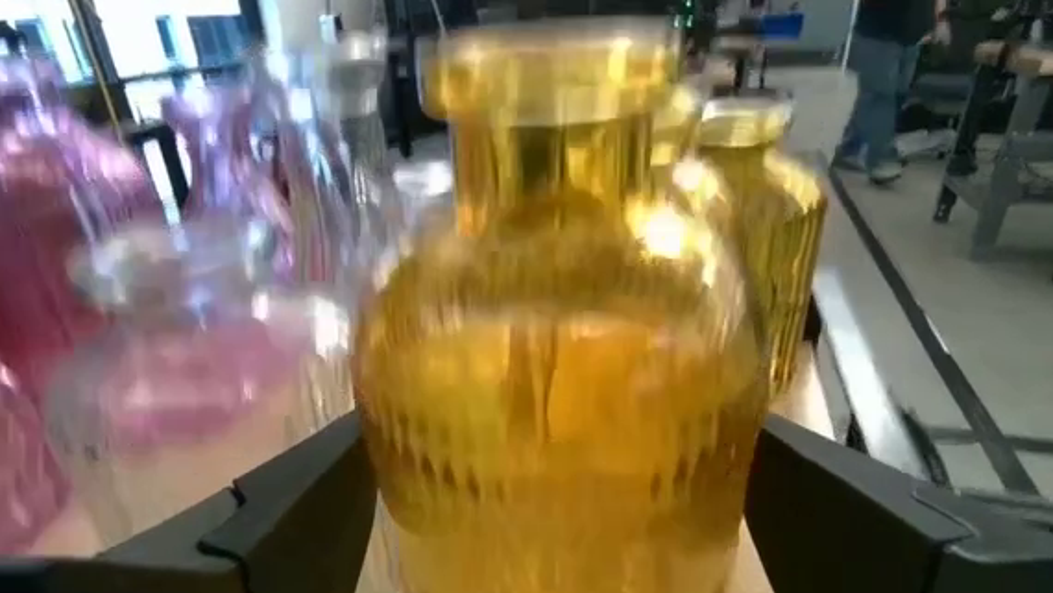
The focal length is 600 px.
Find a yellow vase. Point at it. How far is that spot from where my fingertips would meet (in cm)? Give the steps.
Where the fingertips would meet: pixel (556, 435), depth: about 10.9 cm
Yellow vase: pixel (558, 366), depth: about 7.0 cm
Forward = object depth - fingertip depth = 7.0 - 10.9 = -3.9 cm
Right of the fingertips: about -0.4 cm
Down from the fingertips: about -1.5 cm
Straight-line distance = sqrt(forward^2 + right^2 + down^2) = sqrt((-3.9)^2 + (-0.4)^2 + (-1.5)^2) = 4.2 cm
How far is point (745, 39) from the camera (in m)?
2.79
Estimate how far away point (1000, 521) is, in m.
0.06
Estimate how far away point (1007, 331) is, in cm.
213.9
